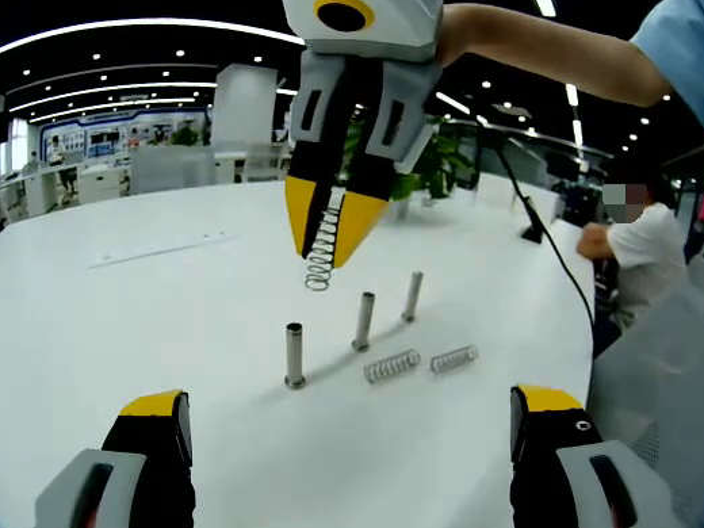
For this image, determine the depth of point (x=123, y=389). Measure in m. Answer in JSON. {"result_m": 0.165}
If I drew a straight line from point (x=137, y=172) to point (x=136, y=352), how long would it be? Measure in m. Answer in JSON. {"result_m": 1.215}
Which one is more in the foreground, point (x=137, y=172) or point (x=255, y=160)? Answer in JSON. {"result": "point (x=137, y=172)"}
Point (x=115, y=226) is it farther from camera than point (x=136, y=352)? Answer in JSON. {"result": true}
